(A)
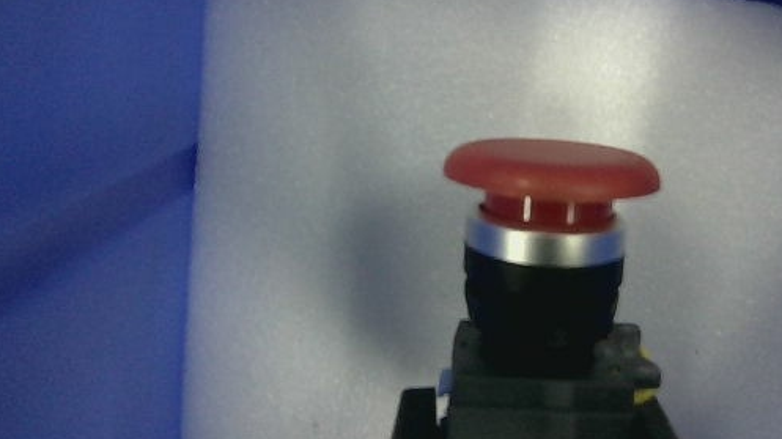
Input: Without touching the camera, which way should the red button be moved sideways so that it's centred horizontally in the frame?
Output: left
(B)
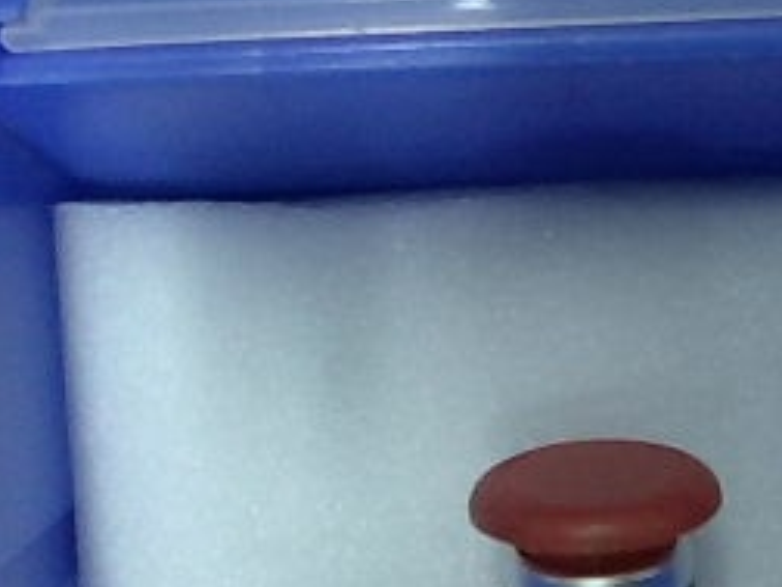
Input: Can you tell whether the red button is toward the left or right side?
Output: right
